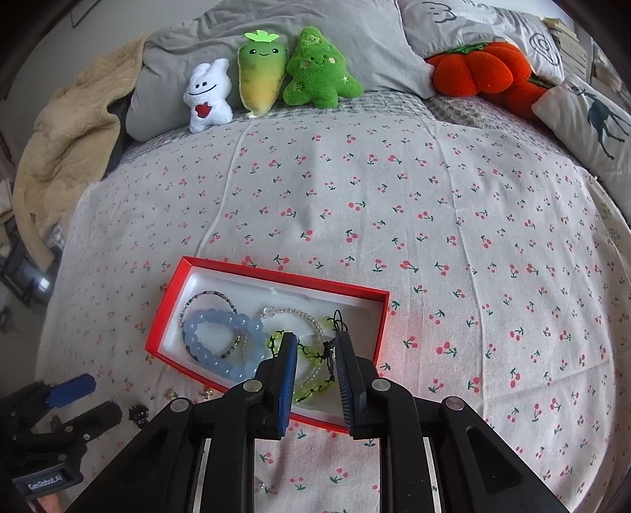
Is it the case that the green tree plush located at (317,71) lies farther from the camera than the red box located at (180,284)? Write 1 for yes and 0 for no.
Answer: 1
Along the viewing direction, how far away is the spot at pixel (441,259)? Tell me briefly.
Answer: About 222 mm from the camera.
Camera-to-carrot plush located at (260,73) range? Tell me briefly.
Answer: Roughly 357 mm from the viewpoint.
